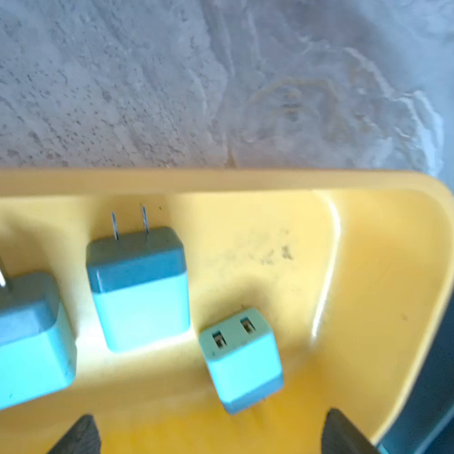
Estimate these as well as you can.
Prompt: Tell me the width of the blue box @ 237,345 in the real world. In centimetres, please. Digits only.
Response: 3.9

